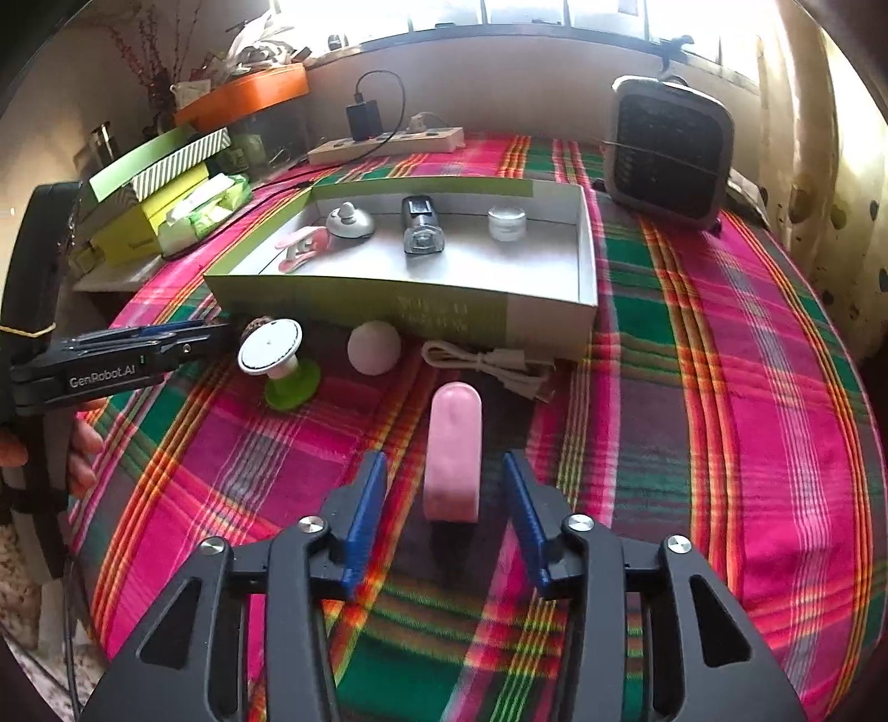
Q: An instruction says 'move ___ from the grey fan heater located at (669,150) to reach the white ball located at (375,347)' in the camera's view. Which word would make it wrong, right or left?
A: right
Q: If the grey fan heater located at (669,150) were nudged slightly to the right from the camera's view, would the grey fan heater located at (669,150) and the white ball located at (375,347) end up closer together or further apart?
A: further apart
